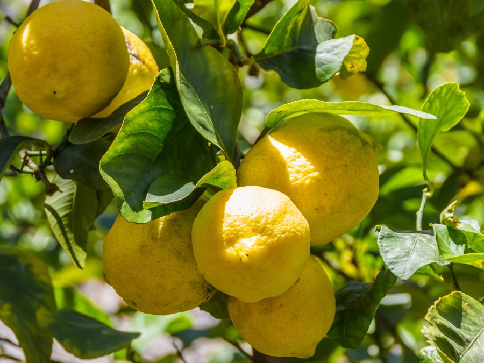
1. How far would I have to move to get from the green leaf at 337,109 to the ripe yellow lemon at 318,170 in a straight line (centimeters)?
3.6 cm
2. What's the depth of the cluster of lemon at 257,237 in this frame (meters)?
0.447 m
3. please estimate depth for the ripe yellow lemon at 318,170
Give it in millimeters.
483 mm
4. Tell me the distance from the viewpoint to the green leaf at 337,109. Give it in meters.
0.492 m
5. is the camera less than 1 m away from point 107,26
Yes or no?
yes
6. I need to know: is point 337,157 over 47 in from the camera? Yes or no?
no
